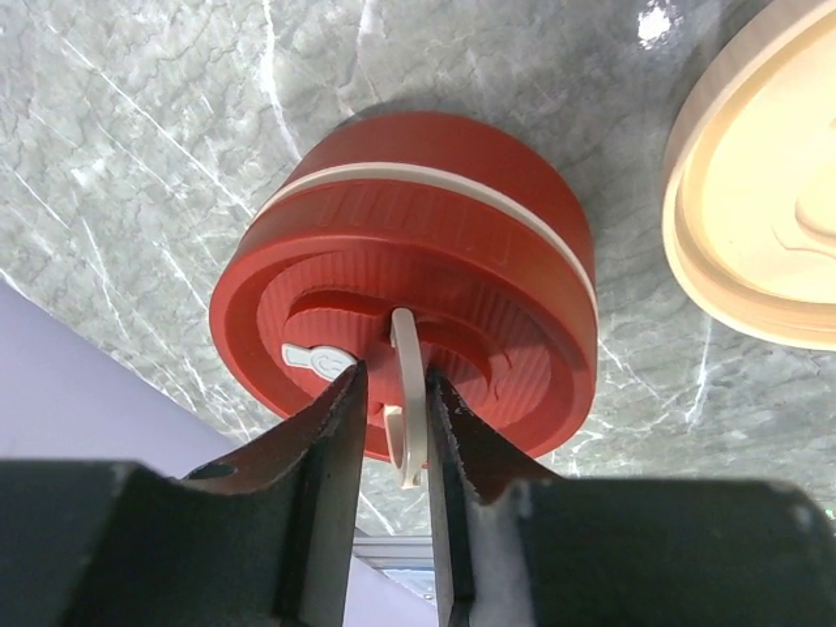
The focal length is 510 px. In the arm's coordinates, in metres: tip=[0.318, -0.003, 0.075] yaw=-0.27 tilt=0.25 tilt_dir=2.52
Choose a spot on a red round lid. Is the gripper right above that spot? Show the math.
Red round lid: at (427, 214)
Going straight down, the gripper lands at: (397, 373)
Error right in the image ≈ 0.006 m
Error up in the image ≈ 0.052 m
Image right, in the arm's axes = (cos(yaw), sin(yaw)) = (cos(-0.27), sin(-0.27)) = (0.964, -0.267)
Image up, in the arm's axes = (-sin(yaw), cos(yaw)) = (0.267, 0.964)
Move = error right × image right + error up × image up = 0.006 × (0.964, -0.267) + 0.052 × (0.267, 0.964) = (0.020, 0.049) m
Goal = tip + move = (0.318, -0.003) + (0.020, 0.049) = (0.338, 0.046) m
Distance to move = √(0.020² + 0.049²) = 0.053 m
Lined up (within 0.02 m)? 0.053 ≥ 0.02, so no
